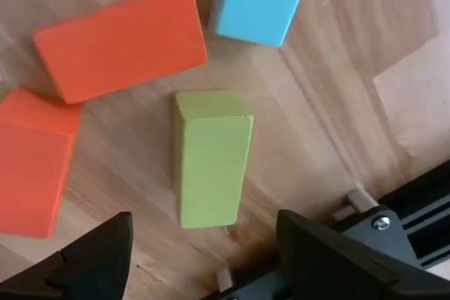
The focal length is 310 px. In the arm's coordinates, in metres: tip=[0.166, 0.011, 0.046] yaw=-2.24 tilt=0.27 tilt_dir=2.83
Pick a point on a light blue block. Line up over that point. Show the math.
Light blue block: at (252, 20)
Where the gripper would land: (197, 172)
Error right in the picture ≈ 0.022 m
Error up in the picture ≈ 0.058 m
Picture right, in the arm's axes = (cos(yaw), sin(yaw)) = (cos(-2.24), sin(-2.24)) = (-0.620, -0.784)
Picture up, in the arm's axes = (-sin(yaw), cos(yaw)) = (0.784, -0.620)
Move = error right × picture right + error up × picture up = 0.022 × (-0.620, -0.784) + 0.058 × (0.784, -0.620) = (0.032, -0.053) m
Goal = tip + move = (0.166, 0.011) + (0.032, -0.053) = (0.198, -0.042) m
Length of the move = √(0.032² + (-0.053)²) = 0.062 m
Lined up to begin with (within 0.02 m)? 0.062 ≥ 0.02, so no
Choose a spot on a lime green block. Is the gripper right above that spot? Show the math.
Lime green block: at (214, 116)
Where the gripper would land: (197, 172)
Error right in the picture ≈ 0.007 m
Error up in the picture ≈ 0.026 m
Picture right, in the arm's axes = (cos(yaw), sin(yaw)) = (cos(-2.24), sin(-2.24)) = (-0.620, -0.784)
Picture up, in the arm's axes = (-sin(yaw), cos(yaw)) = (0.784, -0.620)
Move = error right × picture right + error up × picture up = 0.007 × (-0.620, -0.784) + 0.026 × (0.784, -0.620) = (0.016, -0.022) m
Goal = tip + move = (0.166, 0.011) + (0.016, -0.022) = (0.182, -0.011) m
Length of the move = √(0.016² + (-0.022)²) = 0.027 m
Lined up (within 0.02 m)? 0.027 ≥ 0.02, so no
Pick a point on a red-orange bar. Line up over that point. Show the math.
Red-orange bar: at (133, 42)
Where the gripper would land: (197, 172)
Error right in the picture ≈ -0.023 m
Error up in the picture ≈ 0.050 m
Picture right, in the arm's axes = (cos(yaw), sin(yaw)) = (cos(-2.24), sin(-2.24)) = (-0.620, -0.784)
Picture up, in the arm's axes = (-sin(yaw), cos(yaw)) = (0.784, -0.620)
Move = error right × picture right + error up × picture up = -0.023 × (-0.620, -0.784) + 0.050 × (0.784, -0.620) = (0.053, -0.013) m
Goal = tip + move = (0.166, 0.011) + (0.053, -0.013) = (0.219, -0.002) m
Length of the move = √(0.053² + (-0.013)²) = 0.055 m
Lined up to begin with (within 0.02 m)? 0.055 ≥ 0.02, so no
